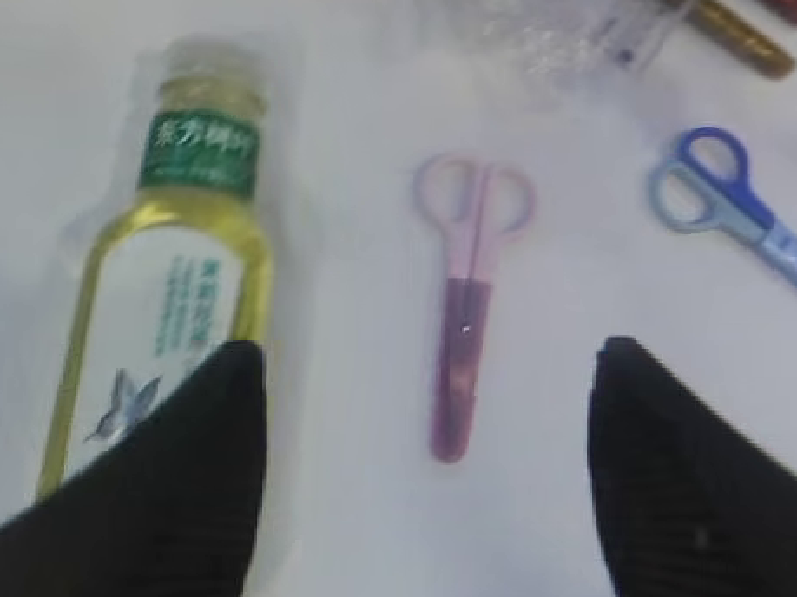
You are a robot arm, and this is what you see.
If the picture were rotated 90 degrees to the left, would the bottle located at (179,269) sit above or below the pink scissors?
Below.
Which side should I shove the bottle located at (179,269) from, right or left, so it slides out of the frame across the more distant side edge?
Left.
